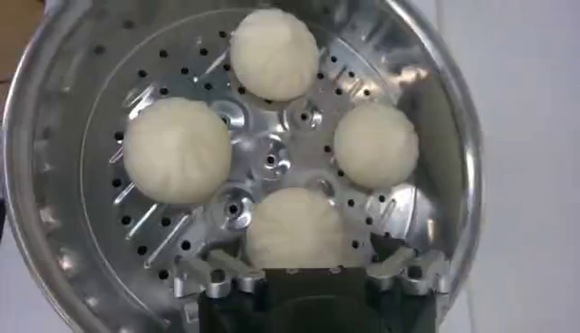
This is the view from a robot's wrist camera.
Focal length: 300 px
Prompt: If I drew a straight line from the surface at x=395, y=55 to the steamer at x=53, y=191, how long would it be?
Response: Around 272 mm.

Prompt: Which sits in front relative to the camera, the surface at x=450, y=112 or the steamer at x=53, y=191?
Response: The steamer at x=53, y=191.

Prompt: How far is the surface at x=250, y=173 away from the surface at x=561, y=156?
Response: Around 402 mm.

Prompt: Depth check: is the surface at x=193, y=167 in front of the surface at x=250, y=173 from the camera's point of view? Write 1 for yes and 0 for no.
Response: 1

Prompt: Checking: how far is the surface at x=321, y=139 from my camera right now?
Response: Around 261 mm.

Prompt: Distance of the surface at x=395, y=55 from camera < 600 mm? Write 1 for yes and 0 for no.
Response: 1

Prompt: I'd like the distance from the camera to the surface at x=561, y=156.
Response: Around 374 mm.

